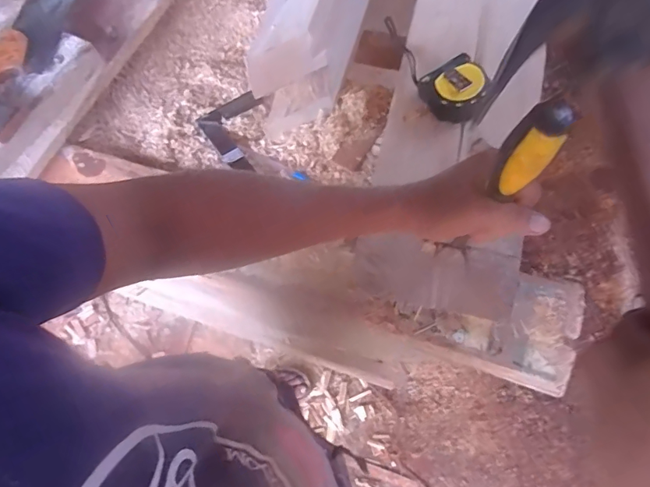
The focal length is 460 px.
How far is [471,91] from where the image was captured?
514 millimetres

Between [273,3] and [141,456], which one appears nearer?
[141,456]

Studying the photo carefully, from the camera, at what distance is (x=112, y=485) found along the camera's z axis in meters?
0.190

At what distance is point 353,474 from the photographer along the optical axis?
3.928 feet

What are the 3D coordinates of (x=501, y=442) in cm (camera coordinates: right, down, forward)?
(47.4, 53.3, 120.0)

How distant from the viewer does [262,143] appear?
2.156 feet

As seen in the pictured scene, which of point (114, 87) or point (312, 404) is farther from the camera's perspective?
point (312, 404)

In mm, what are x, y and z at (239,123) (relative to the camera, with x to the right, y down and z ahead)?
(-124, -175, 675)

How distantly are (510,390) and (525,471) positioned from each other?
203 millimetres

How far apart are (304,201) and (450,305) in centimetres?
20.1

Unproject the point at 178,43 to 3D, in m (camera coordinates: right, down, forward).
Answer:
(-0.233, -0.321, 0.747)

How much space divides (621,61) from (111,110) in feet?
2.274

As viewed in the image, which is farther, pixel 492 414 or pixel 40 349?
pixel 492 414

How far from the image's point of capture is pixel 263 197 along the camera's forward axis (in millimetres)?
382

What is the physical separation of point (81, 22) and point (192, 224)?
517mm

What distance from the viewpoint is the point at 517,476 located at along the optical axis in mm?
1168

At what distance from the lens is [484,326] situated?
48.7cm

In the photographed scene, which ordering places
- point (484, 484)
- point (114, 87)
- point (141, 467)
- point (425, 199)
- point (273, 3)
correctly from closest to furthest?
1. point (141, 467)
2. point (425, 199)
3. point (273, 3)
4. point (114, 87)
5. point (484, 484)

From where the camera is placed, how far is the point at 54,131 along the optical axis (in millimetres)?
640

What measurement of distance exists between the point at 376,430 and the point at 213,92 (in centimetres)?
96.7

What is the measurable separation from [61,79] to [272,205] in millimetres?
432

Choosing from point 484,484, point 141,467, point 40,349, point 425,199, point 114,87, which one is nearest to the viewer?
point 141,467

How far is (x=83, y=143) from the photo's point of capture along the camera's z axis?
0.673 meters
